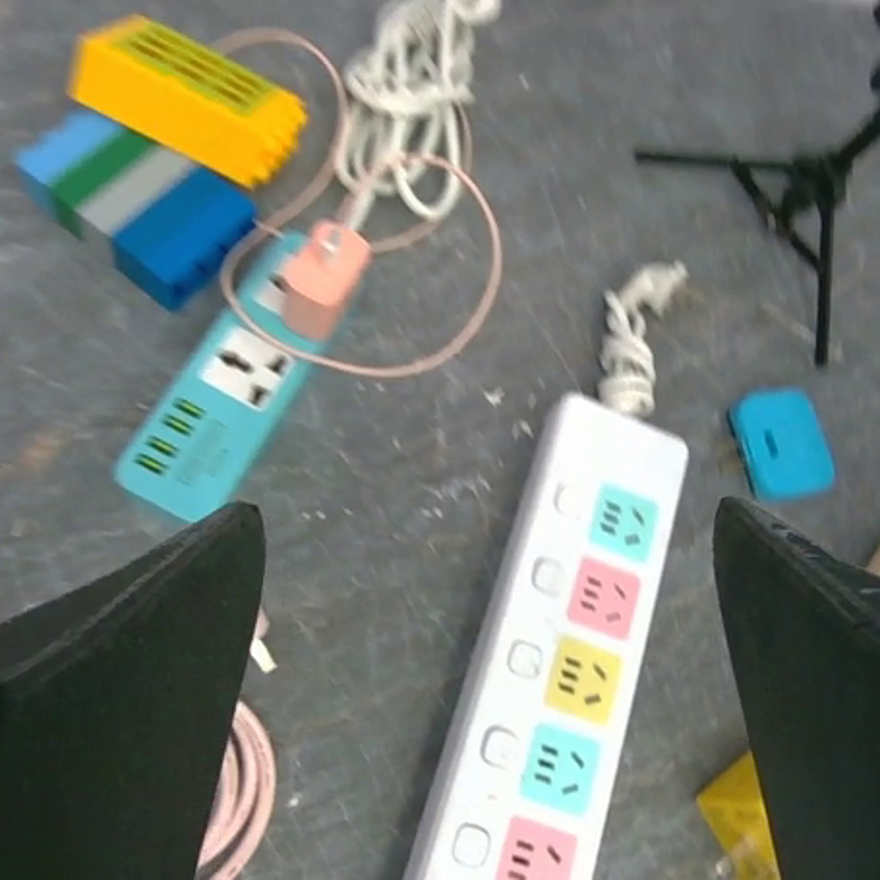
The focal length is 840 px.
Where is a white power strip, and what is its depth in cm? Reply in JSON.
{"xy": [515, 817], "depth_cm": 37.3}
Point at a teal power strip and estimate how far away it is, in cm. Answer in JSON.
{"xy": [190, 455], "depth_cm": 38.2}
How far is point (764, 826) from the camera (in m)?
0.386
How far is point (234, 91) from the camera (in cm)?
43.4
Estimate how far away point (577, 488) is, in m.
0.437
